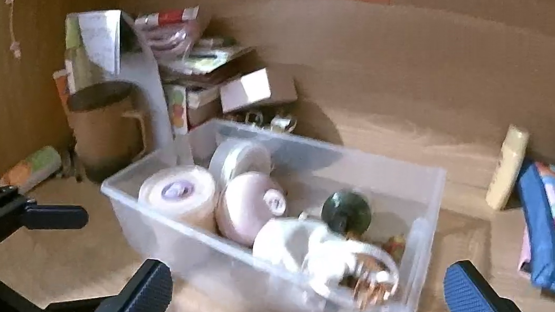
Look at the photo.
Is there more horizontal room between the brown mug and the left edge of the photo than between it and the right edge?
no
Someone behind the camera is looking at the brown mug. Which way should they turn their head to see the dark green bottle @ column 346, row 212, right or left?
right
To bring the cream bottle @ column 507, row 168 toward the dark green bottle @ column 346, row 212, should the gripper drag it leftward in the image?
yes
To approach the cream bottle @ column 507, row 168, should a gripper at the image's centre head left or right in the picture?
right
